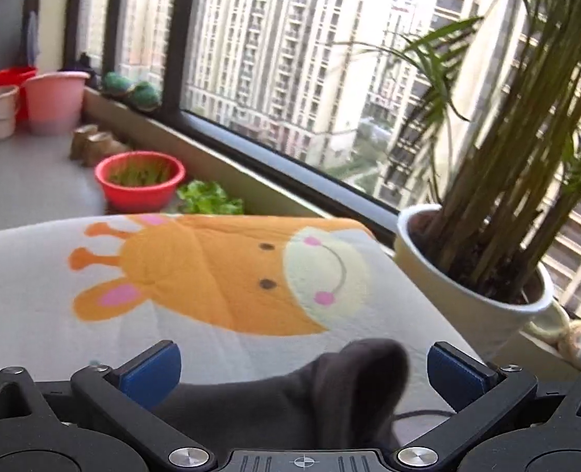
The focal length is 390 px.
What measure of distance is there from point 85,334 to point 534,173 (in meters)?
0.592

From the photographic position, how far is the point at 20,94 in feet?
5.621

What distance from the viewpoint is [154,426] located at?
67mm

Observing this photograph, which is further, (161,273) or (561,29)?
(561,29)

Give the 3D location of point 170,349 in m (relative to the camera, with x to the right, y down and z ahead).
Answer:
(-0.040, 0.037, 0.121)

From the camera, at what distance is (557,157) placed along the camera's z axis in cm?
45.7

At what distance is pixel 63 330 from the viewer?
25.3 centimetres

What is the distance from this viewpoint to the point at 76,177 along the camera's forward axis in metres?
1.475

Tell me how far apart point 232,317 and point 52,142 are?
194.0 centimetres

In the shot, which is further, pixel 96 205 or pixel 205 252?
pixel 96 205

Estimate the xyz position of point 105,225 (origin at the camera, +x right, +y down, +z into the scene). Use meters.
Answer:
(-0.188, -0.012, 0.364)

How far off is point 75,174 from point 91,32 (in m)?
1.197

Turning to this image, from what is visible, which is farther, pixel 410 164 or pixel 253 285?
pixel 410 164

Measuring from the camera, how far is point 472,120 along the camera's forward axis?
65.9cm

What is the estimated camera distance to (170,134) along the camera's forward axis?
4.900 feet

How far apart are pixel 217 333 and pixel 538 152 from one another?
501 millimetres

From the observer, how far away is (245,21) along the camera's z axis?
4.267ft

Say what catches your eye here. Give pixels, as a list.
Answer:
- red basin (140, 180)
- white pot (473, 282)
- garment (353, 391)
